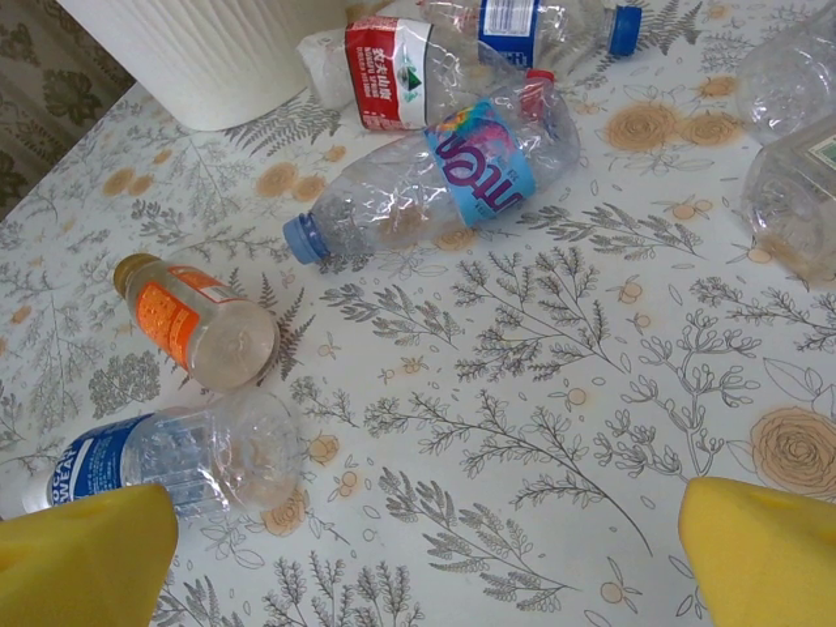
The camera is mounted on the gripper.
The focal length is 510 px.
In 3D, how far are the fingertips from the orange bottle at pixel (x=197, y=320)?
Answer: 9.4 inches
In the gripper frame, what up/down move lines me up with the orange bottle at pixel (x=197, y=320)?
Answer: down 2.2 inches
